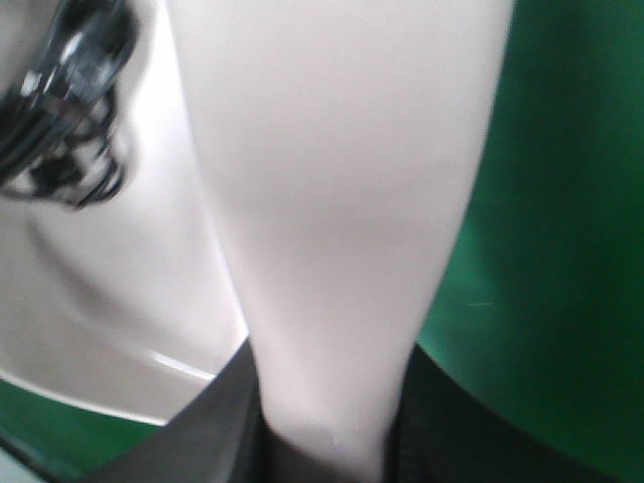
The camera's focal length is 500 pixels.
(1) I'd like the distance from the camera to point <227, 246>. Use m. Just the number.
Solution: 0.08
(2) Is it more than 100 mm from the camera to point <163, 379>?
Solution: yes
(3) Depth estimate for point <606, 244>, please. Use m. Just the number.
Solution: 0.24
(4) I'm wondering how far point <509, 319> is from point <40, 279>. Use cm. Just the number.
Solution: 24
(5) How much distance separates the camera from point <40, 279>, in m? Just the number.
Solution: 0.26
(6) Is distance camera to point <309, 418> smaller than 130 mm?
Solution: yes
